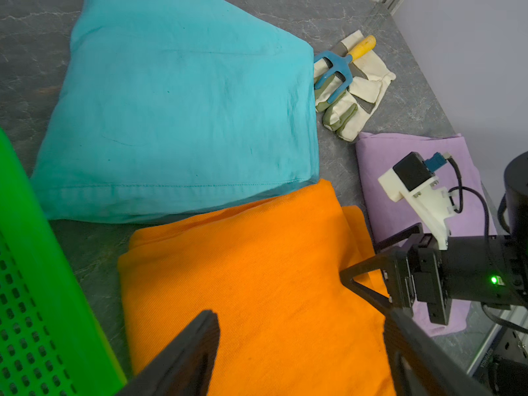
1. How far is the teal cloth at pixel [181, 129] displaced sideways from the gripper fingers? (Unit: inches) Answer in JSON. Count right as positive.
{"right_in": -4.8}
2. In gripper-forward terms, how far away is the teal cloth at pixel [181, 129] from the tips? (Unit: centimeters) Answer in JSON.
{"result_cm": 17.8}
